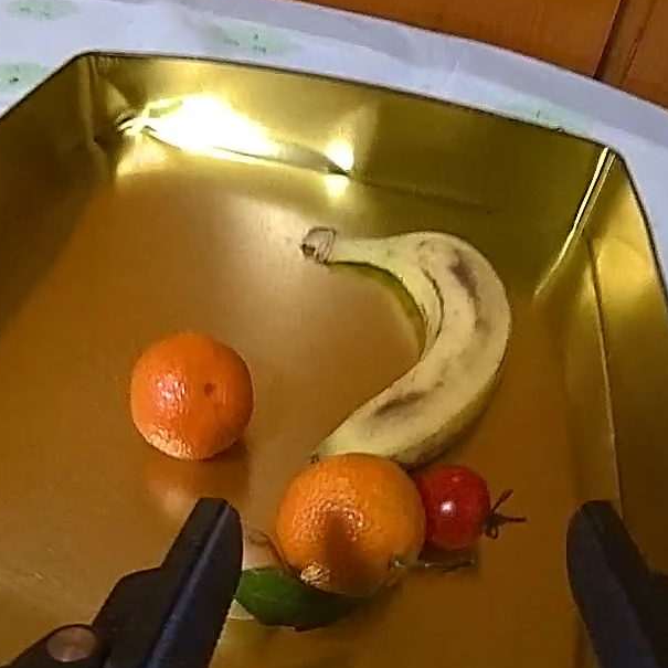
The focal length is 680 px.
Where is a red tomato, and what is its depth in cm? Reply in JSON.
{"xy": [459, 506], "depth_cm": 19.5}
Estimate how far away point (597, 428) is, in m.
0.25
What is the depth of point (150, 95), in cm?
31.3
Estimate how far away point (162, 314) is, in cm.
25.3
